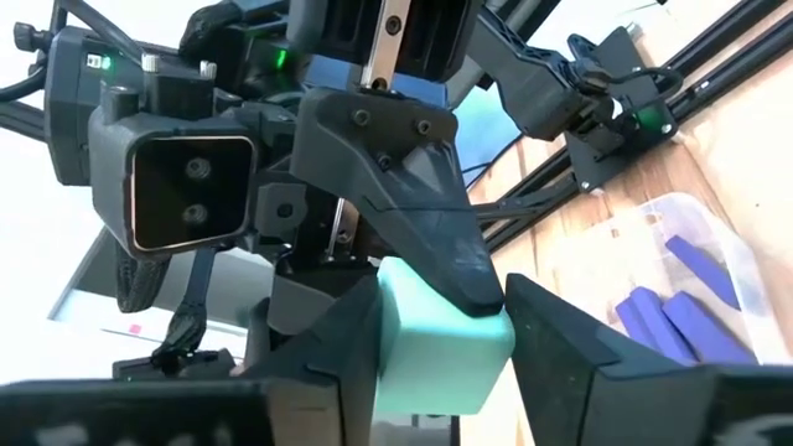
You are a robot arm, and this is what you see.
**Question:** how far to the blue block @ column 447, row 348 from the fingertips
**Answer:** roughly 0.021 m

